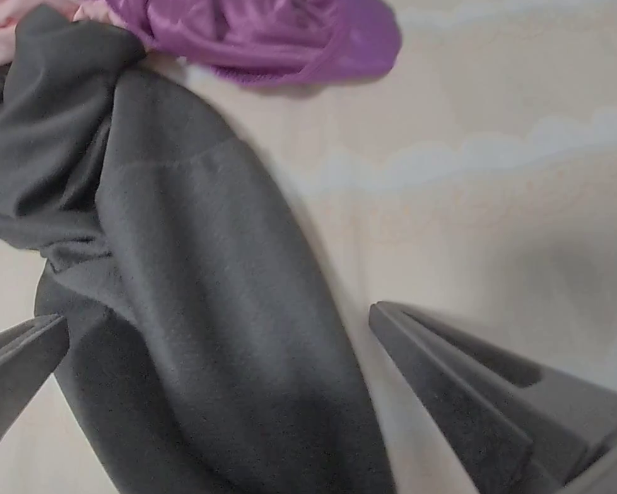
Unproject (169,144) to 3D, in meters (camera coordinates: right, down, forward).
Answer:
(-0.049, -0.035, 0.105)

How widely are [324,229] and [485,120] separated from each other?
72mm

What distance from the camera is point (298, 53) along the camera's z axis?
0.365 feet

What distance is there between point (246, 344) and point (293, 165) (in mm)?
66

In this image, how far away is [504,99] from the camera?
115 millimetres

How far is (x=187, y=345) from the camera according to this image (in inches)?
3.26

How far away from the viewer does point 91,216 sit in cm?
10.5

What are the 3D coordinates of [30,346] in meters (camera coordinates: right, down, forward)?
(-0.068, 0.031, 0.066)

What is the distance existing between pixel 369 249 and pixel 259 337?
0.141ft

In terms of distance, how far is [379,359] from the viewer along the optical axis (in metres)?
0.097

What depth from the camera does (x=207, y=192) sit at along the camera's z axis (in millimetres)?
101

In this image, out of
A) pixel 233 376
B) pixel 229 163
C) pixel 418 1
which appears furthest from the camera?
pixel 418 1

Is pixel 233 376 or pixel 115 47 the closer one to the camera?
pixel 233 376

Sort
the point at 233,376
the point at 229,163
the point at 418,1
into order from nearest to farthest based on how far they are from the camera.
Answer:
the point at 233,376 → the point at 229,163 → the point at 418,1

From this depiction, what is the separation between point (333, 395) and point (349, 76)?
0.110 meters

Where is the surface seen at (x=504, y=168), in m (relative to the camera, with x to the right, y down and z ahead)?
(0.068, -0.022, 0.108)

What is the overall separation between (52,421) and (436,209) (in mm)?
158

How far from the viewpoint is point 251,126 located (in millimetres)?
130

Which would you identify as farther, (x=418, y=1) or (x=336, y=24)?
(x=418, y=1)

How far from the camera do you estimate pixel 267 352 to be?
8.8cm

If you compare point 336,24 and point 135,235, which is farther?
point 336,24

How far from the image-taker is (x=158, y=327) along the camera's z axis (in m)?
0.082

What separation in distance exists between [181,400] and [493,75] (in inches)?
6.15
